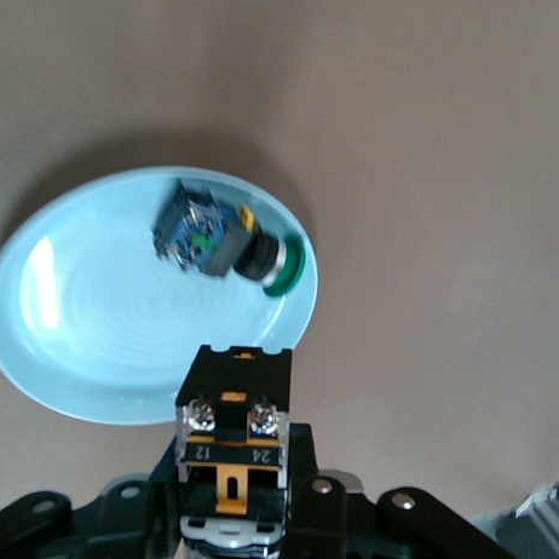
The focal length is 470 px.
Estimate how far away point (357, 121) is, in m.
0.25
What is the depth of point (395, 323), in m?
0.37
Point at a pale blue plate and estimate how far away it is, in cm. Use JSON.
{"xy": [94, 323], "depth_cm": 27.7}
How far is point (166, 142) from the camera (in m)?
0.23
